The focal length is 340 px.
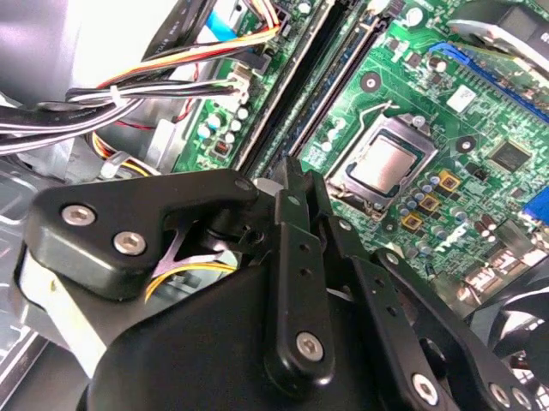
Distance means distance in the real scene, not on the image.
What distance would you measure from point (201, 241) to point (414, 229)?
189 mm

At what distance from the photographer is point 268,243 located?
4.29 inches

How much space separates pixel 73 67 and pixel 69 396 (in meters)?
0.206

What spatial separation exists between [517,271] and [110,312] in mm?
284

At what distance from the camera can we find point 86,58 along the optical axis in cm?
21.6

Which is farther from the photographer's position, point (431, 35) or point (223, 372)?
point (431, 35)

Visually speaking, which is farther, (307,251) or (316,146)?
(316,146)

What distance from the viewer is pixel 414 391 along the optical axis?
2.54 inches

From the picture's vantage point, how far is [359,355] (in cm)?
7.8

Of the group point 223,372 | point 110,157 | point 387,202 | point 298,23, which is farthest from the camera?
point 387,202

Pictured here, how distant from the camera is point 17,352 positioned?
158 mm

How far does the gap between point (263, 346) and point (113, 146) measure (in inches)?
8.82

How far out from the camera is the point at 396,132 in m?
0.208

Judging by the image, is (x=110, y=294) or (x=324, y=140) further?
(x=324, y=140)

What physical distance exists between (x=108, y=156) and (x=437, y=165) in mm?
209

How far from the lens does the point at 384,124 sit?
20.6cm

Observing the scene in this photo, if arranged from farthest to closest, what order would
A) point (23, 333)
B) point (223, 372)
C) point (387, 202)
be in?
point (387, 202) → point (23, 333) → point (223, 372)

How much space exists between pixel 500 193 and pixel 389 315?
19.7 centimetres

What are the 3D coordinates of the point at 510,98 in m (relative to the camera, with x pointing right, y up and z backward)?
(0.140, 0.061, -0.198)

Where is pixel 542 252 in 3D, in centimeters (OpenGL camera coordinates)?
(17.4, -3.2, -21.7)

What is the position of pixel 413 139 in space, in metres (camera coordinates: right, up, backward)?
(0.086, 0.039, -0.209)

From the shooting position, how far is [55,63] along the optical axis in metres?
0.219

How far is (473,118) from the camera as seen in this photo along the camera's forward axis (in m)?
0.205
